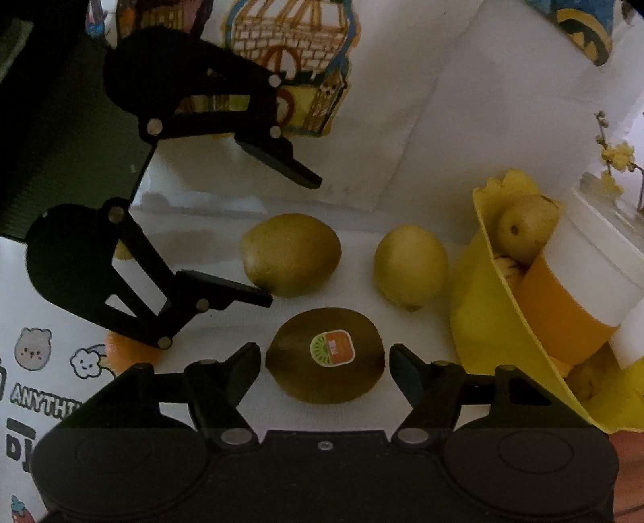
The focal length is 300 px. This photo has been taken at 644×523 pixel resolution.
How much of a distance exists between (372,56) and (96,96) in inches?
5.66

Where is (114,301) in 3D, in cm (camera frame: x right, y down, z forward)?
(-14.6, 1.6, 17.0)

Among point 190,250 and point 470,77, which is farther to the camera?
point 190,250

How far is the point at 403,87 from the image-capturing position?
15.5cm

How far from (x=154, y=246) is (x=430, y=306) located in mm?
220

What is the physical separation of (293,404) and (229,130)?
0.151 metres

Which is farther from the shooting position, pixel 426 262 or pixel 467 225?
pixel 467 225

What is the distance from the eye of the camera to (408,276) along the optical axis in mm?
194

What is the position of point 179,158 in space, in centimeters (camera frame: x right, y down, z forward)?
(-10.0, -8.2, 17.8)

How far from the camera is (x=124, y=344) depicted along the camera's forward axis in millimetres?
136

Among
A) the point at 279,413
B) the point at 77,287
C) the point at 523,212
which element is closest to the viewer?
the point at 77,287

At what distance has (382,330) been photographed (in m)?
0.209

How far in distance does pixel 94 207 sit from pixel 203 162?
0.349 ft

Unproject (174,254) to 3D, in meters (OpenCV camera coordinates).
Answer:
(-0.112, -0.017, 0.202)

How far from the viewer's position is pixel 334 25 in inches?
4.79

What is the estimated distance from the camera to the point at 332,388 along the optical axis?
131mm

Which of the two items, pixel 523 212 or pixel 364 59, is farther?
pixel 523 212

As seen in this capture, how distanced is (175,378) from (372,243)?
199 mm

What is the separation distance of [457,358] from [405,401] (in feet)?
0.193

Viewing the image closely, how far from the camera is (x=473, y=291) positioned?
171 millimetres

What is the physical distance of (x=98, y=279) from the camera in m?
0.100

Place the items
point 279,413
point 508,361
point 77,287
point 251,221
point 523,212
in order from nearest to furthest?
point 77,287
point 508,361
point 279,413
point 523,212
point 251,221

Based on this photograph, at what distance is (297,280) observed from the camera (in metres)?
0.180
